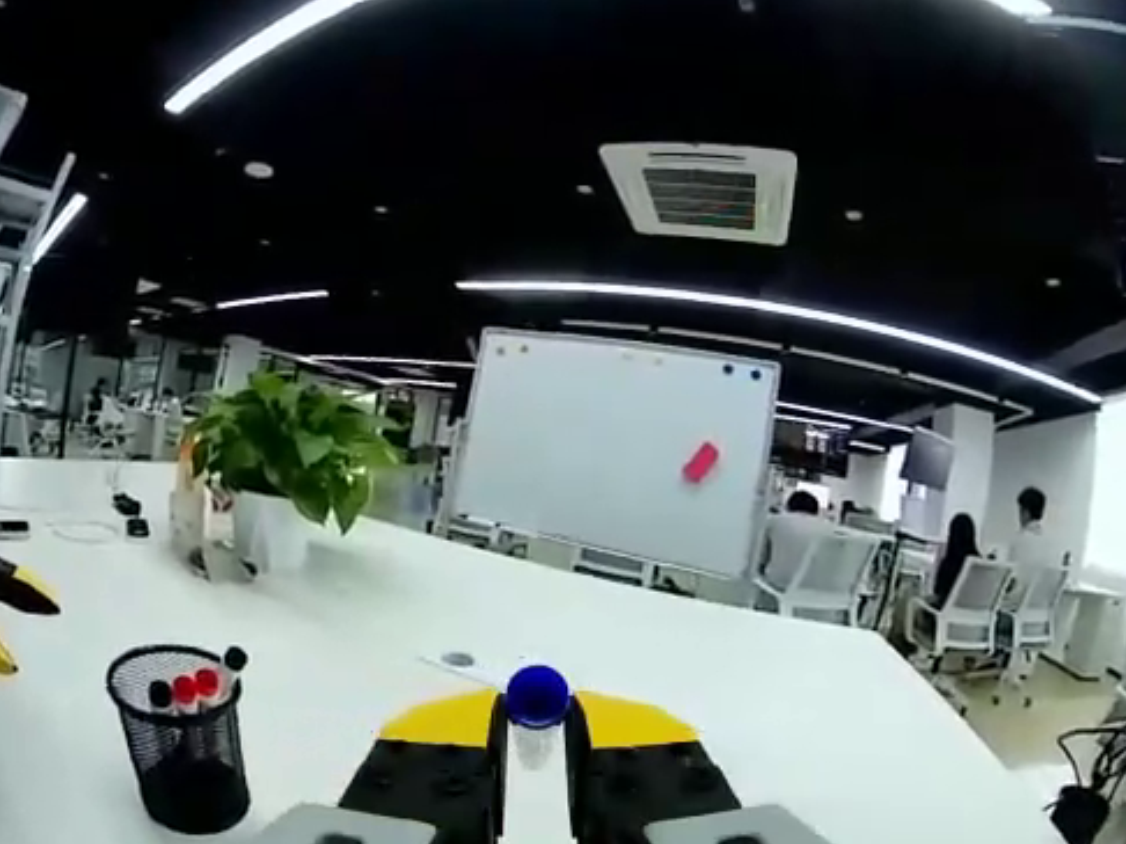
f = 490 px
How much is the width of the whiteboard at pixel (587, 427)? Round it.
About 60 cm
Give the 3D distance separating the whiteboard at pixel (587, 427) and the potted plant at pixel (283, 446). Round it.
About 94 cm
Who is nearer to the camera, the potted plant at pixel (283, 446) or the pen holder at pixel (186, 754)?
The pen holder
